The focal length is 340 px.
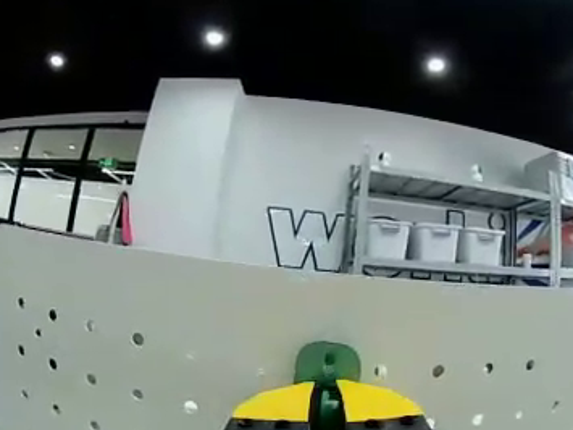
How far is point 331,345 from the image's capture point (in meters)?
0.123

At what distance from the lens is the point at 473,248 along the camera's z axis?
6.361 feet

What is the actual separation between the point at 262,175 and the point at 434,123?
157.6cm

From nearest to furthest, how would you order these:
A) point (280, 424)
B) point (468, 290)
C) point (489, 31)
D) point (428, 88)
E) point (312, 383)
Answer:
point (280, 424), point (312, 383), point (468, 290), point (489, 31), point (428, 88)

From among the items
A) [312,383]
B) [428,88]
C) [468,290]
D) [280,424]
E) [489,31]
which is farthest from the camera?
[428,88]

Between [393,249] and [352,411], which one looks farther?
[393,249]

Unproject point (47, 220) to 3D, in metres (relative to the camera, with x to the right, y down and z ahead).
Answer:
(-2.654, 0.044, 3.103)

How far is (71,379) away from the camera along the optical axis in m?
0.129

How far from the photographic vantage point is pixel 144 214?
235.9 centimetres

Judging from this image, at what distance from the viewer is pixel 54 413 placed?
0.413ft

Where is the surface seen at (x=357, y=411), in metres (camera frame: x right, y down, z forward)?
(0.018, 0.052, 0.079)

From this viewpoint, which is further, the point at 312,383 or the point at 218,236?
the point at 218,236

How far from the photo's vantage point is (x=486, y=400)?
4.72 inches

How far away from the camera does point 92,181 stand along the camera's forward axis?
3.193m

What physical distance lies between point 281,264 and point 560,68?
2.912 metres

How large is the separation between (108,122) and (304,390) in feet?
12.892

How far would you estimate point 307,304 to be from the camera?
13.1 cm

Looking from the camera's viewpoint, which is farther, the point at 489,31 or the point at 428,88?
the point at 428,88

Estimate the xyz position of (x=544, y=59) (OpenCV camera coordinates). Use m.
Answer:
(2.091, -1.325, 2.002)

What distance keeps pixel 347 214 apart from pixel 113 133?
2611 millimetres

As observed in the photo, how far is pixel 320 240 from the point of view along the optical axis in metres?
2.566

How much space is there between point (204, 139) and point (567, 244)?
10.946ft

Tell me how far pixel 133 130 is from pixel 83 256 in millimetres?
3627
